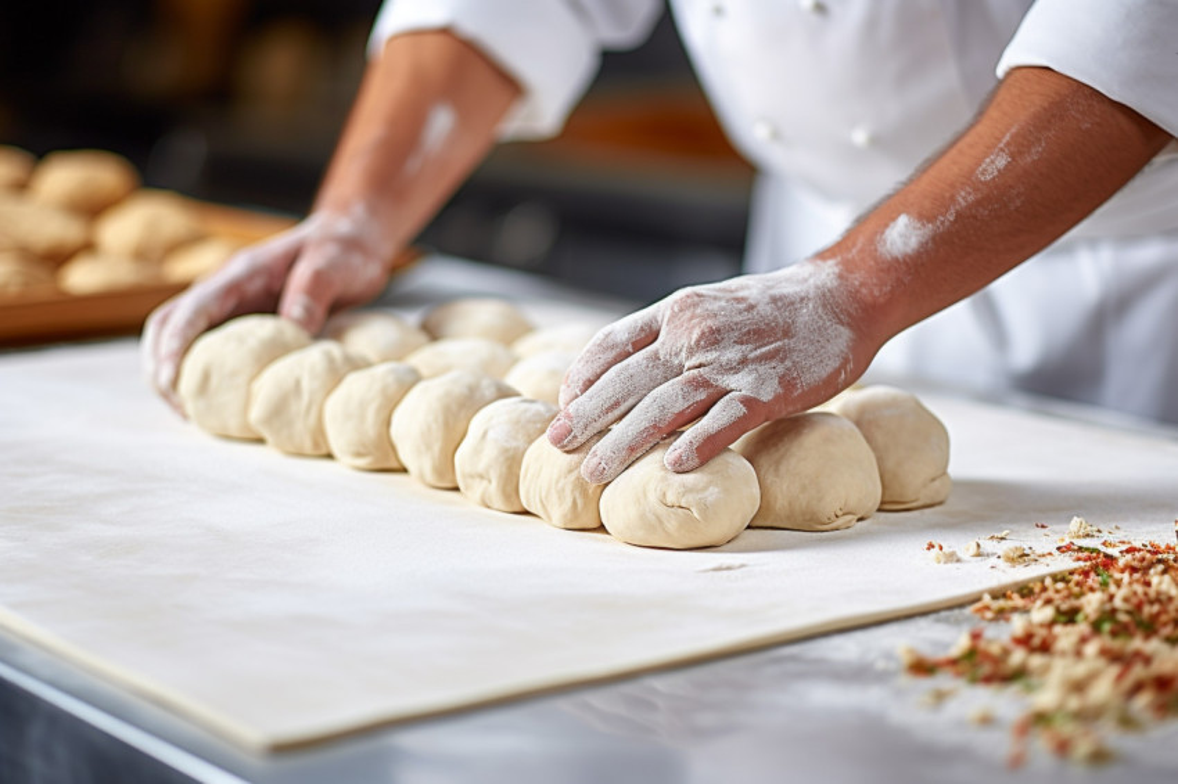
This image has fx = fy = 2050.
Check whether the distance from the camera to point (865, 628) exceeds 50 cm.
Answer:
yep
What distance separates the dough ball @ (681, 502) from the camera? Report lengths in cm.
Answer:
~99.8 cm
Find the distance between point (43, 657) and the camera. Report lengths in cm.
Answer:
~87.6 cm
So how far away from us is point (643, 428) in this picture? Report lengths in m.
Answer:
~1.019 m
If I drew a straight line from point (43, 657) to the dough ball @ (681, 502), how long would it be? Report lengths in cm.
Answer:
~30.9 cm
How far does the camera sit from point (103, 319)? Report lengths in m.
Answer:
~1.430 m
